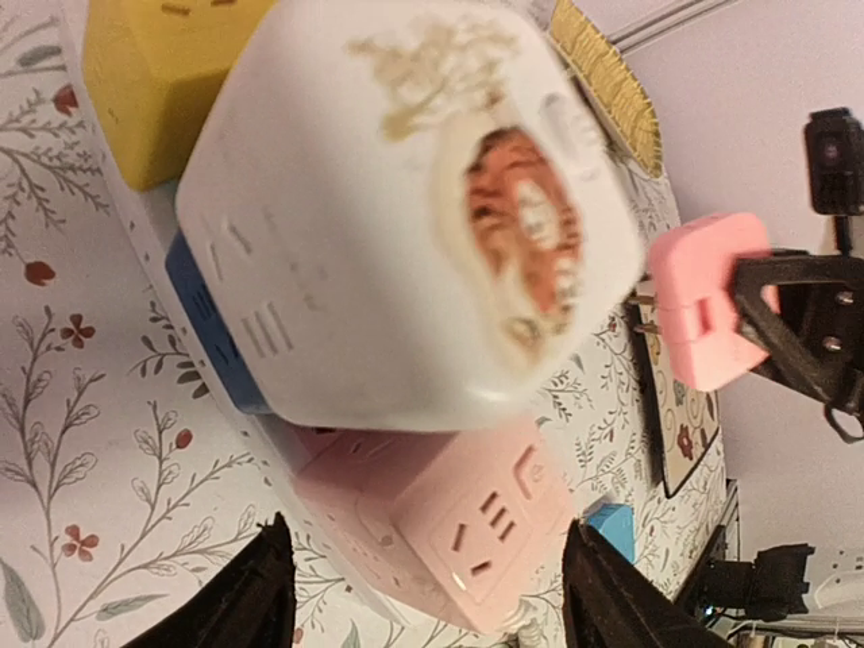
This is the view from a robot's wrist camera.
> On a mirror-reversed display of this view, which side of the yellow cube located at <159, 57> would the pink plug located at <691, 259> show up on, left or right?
left
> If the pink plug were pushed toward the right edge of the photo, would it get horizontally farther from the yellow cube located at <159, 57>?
yes
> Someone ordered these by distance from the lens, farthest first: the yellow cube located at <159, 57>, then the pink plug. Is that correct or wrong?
wrong
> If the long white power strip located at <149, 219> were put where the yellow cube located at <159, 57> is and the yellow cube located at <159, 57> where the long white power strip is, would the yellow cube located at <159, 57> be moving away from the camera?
yes
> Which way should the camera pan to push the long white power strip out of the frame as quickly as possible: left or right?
right
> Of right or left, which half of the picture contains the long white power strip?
left
